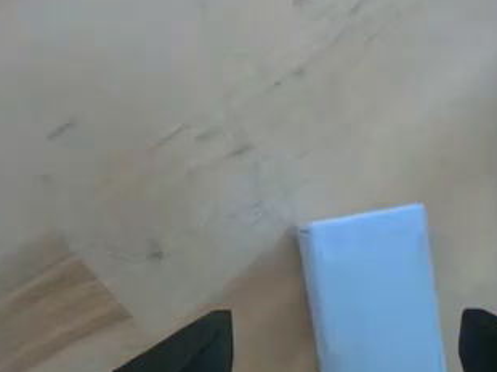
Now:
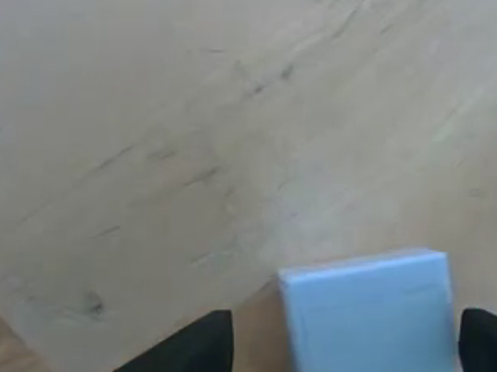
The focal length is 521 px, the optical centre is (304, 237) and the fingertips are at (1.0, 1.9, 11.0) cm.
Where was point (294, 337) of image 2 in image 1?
[309, 275]
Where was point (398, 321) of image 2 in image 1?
[390, 256]
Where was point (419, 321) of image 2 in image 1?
[407, 259]
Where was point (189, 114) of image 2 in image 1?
[227, 102]
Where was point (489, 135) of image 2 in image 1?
[451, 118]
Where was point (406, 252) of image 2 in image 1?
[393, 206]
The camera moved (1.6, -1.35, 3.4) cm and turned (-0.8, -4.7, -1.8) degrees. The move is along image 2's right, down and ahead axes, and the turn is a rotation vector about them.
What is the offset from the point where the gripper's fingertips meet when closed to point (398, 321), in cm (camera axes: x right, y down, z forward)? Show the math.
Same point in image 1: (390, 256)
Lens distortion: small
Without the rotation = (390, 256) rotated by (0.8, 4.7, 1.8) degrees = (434, 252)
Shift in y = 252 - 321 = -69 px
Pixels from centre = 252 - 237 = 15 px
Depth = (focal length * move down - pixels from centre * move ahead) / shift = (521 * (-1.35) - 15 * 3.4) / (-69) = (-703.35 - 51) / (-69) = -754.35 / (-69) = 10.9 cm
Right of the camera = (x - centre x) * depth / focal length = (398 - 304) * 10.9 / 521 = 2.0 cm
Down from the camera = (y - centre y) * depth / focal length = (321 - 237) * 10.9 / 521 = 1.8 cm
Offset = (right, down, depth) - fingertips = (2.0, 1.8, 10.9) - (1.0, 1.9, 11.0) = (1.0, -0.1, -0.1) cm
Between the fingers? yes
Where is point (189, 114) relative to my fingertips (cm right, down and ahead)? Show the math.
Same point in image 1: (227, 102)
Lens distortion: small
Without the rotation = (227, 102) rotated by (0.8, 4.7, 1.8) degrees = (274, 94)
Shift in x = 274 - 189 = 85 px
Pixels from centre = 274 - 304 = -30 px
Depth = (focal length * move right - pixels from centre * move ahead) / shift = (521 * 1.6 - (-30) * 3.4) / 85 = (833.6 - (-102)) / 85 = 935.6 / 85 = 11.0 cm
Right of the camera = (x - centre x) * depth / focal length = (189 - 304) * 11.0 / 521 = -2.4 cm
Down from the camera = (y - centre y) * depth / focal length = (114 - 237) * 11.0 / 521 = -2.6 cm
Offset = (right, down, depth) - fingertips = (-2.4, -2.6, 11.0) - (1.0, 1.9, 11.0) = (-3.4, -4.5, 0.0) cm
Between the fingers? no
